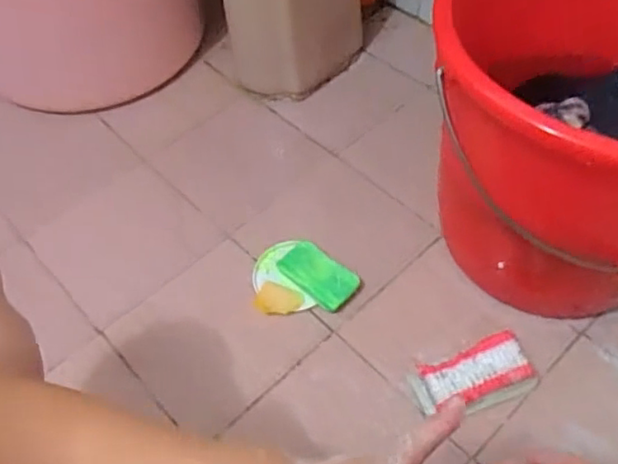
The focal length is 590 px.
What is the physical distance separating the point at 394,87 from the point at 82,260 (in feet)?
1.737

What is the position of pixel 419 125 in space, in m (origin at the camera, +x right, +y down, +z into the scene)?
(0.165, -0.158, 0.888)

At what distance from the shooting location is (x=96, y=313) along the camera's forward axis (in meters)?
0.728

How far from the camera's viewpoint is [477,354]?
0.645m

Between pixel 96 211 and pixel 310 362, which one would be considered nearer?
pixel 310 362

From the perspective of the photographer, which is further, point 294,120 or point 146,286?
point 294,120

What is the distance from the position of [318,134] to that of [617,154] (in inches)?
19.79

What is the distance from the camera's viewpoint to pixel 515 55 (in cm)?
70.4

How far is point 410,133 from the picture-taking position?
883 millimetres

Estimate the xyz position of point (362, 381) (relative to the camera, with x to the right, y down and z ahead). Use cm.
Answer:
(6.1, 16.9, 67.1)

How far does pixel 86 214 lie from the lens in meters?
0.831

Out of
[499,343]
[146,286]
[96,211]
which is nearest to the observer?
[499,343]

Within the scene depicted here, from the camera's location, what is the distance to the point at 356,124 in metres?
0.893

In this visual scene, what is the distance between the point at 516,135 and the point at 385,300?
318mm

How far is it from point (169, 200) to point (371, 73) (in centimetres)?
38.3

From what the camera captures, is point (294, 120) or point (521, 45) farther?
point (294, 120)

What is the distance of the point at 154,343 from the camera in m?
0.701

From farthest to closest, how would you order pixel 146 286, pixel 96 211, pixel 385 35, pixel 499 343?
pixel 385 35 > pixel 96 211 > pixel 146 286 > pixel 499 343

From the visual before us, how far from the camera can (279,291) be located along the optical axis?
2.388 feet

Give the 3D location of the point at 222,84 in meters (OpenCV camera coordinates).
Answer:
(-0.139, -0.237, 0.955)

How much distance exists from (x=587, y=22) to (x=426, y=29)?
35.2 centimetres

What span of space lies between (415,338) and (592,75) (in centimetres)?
36.9

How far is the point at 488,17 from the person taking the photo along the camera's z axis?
0.673m
